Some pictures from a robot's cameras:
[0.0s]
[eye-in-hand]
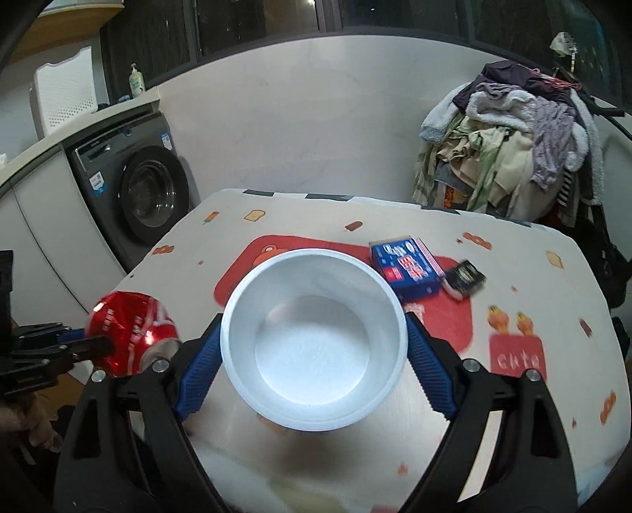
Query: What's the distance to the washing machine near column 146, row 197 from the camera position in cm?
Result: 99
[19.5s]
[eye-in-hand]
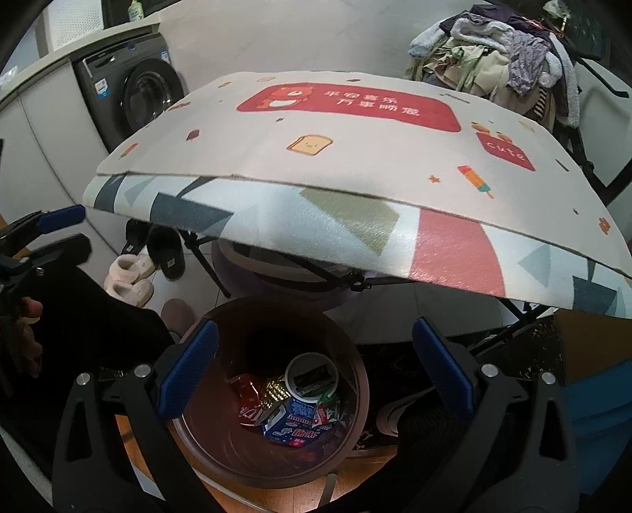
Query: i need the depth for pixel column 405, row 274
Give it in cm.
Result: 17
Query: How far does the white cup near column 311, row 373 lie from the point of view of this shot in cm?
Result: 36
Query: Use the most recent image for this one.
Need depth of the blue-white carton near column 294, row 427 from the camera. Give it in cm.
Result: 31
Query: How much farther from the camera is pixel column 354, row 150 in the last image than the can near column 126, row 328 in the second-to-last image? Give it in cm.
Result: 10
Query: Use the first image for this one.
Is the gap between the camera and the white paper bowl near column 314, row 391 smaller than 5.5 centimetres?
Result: Nope.
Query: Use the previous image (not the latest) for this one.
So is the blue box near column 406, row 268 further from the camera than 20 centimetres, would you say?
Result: Yep.
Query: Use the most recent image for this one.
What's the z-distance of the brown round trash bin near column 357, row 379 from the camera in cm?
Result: 26
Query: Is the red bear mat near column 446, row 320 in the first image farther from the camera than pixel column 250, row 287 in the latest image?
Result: Nope.
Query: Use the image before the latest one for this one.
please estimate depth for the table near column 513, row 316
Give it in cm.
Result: 25
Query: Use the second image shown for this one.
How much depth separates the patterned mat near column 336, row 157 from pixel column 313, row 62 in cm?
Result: 71
